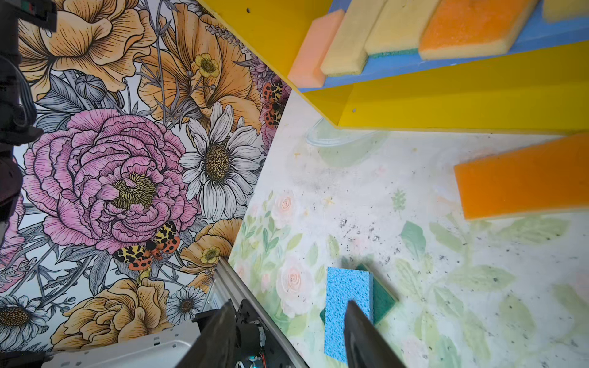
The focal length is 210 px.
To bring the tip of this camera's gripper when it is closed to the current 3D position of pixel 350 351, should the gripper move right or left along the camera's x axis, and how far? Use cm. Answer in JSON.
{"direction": "right", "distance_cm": 2.6}

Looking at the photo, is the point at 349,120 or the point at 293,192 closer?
the point at 349,120

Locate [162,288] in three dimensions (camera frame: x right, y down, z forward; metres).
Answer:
(-0.382, 0.265, 0.625)

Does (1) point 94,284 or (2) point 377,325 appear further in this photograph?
(1) point 94,284

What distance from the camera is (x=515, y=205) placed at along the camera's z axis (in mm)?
224

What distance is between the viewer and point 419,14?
0.213 meters

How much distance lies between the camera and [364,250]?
353mm

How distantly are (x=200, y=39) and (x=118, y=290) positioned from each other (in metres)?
0.672

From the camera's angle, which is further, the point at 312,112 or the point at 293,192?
the point at 312,112

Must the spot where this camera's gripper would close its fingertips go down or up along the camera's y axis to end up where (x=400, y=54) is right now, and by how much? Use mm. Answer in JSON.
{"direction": "up", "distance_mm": 203}

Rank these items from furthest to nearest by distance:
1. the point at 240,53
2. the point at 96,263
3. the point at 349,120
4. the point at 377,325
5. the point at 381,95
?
the point at 240,53, the point at 96,263, the point at 349,120, the point at 381,95, the point at 377,325

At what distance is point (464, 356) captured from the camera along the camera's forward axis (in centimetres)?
23.3

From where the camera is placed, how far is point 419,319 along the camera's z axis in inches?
10.69

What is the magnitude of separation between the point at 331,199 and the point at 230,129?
0.403m

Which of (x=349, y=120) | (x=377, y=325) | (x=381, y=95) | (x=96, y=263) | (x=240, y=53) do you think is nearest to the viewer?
(x=377, y=325)

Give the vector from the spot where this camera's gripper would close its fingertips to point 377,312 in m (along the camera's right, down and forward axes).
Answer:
(0.127, 0.106, 0.199)

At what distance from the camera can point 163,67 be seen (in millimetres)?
522

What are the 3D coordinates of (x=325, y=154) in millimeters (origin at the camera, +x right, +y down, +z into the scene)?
(86, -90, 489)

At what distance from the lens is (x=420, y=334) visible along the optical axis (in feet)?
0.874

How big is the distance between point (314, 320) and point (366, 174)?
0.273 metres

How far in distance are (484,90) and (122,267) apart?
82.9 cm

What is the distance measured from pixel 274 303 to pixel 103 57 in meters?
0.639

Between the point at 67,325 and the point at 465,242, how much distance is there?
33.49 inches

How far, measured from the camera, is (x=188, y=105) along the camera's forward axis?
1.871 feet

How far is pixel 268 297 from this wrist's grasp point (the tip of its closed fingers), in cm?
43.4

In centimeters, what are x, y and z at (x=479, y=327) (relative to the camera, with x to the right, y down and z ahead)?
(21.4, 13.9, 23.1)

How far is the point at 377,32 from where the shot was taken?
0.818ft
